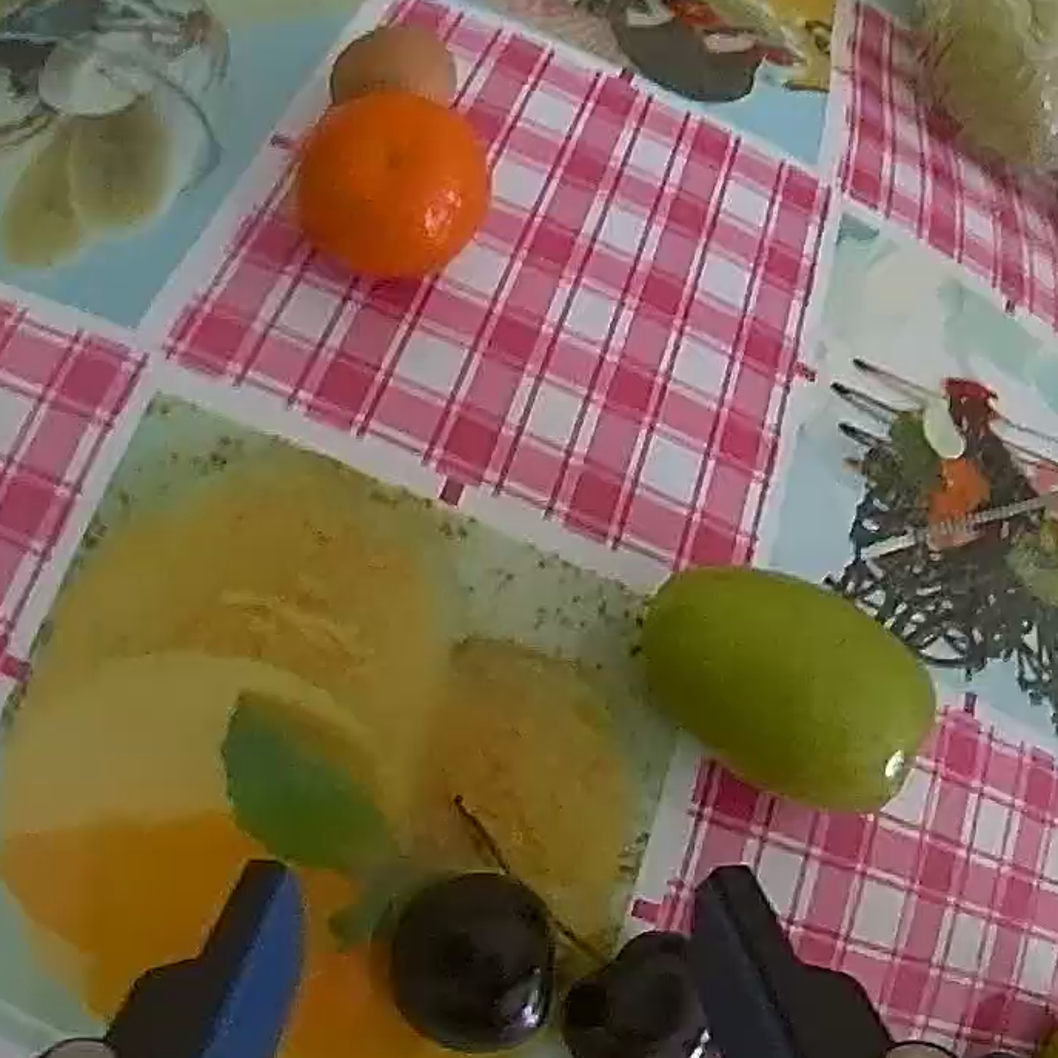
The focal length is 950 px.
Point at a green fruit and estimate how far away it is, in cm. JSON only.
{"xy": [776, 670], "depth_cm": 14.7}
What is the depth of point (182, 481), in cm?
15.9
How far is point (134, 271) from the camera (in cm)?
16.6
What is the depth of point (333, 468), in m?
0.166
